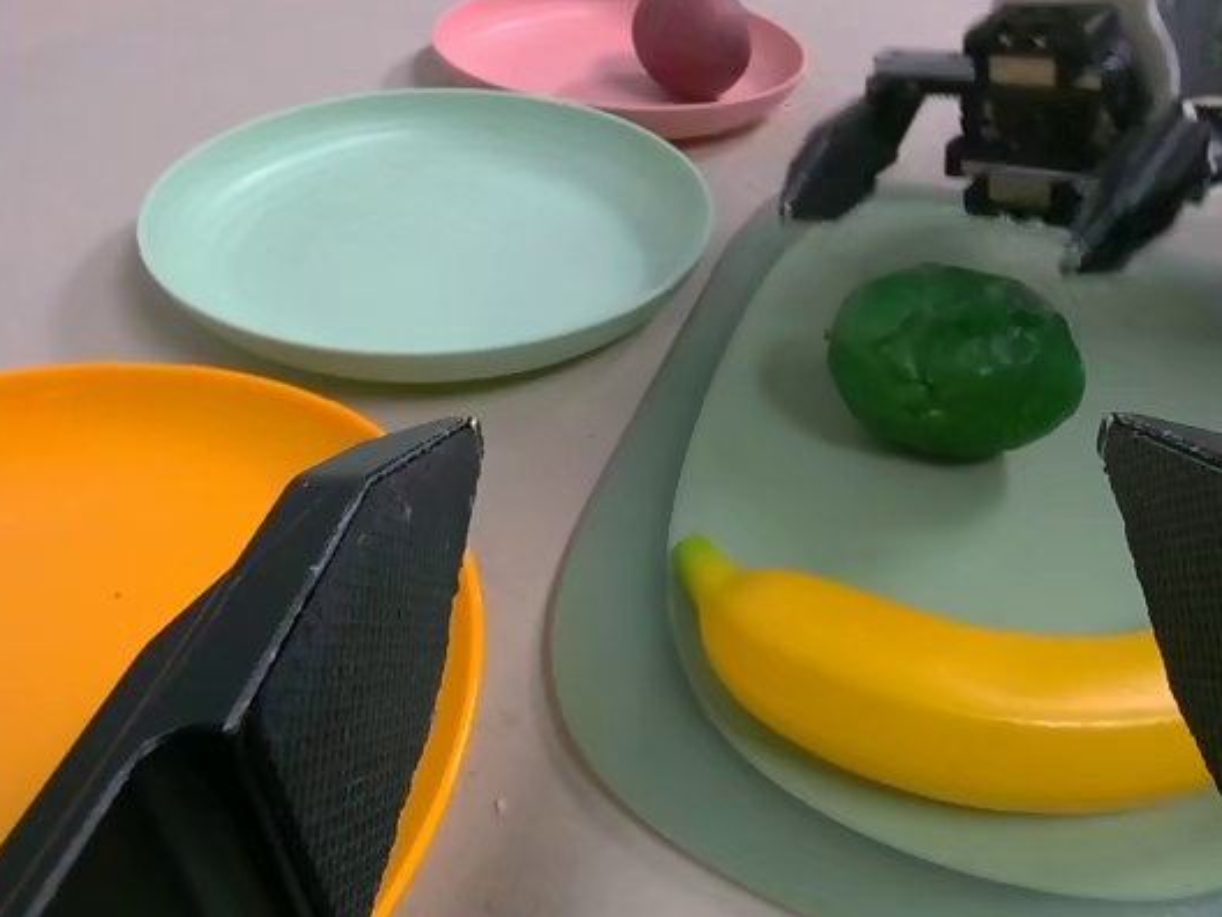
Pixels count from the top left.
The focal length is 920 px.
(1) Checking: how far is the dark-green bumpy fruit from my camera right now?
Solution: Roughly 9.2 inches from the viewpoint.
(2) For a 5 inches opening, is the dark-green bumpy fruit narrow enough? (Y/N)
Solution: Y.
